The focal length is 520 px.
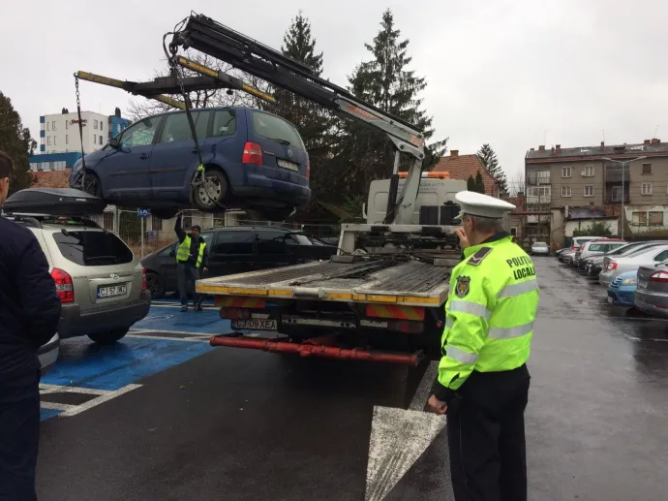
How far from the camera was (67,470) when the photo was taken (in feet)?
12.0

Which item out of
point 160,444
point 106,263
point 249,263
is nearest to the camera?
point 160,444

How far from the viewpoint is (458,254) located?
8.30 meters

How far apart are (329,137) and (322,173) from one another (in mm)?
2320

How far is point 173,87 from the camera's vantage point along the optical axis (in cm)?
697

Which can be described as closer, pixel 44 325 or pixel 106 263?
pixel 44 325

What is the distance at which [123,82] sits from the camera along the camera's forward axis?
23.4 ft

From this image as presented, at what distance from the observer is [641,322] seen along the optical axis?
34.6ft

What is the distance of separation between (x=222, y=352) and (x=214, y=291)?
2276 mm

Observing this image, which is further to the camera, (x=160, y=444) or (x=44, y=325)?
(x=160, y=444)

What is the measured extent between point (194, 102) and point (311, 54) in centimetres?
961

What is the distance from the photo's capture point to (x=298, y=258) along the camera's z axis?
945 cm

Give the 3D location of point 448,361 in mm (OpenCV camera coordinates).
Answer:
(540, 524, 2469)

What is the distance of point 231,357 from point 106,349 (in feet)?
6.15

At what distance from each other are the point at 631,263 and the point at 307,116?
67.3 feet

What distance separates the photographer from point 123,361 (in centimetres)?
664

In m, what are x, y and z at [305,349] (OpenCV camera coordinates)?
(-0.27, 0.94, 5.00)

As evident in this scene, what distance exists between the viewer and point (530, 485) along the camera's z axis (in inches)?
139

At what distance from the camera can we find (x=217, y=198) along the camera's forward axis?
660 cm

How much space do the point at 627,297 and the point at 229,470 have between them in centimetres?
1049

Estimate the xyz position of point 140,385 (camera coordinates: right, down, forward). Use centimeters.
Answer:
(-208, 145, 565)

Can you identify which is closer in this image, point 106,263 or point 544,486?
point 544,486

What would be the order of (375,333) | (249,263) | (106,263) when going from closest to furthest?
(375,333) < (106,263) < (249,263)
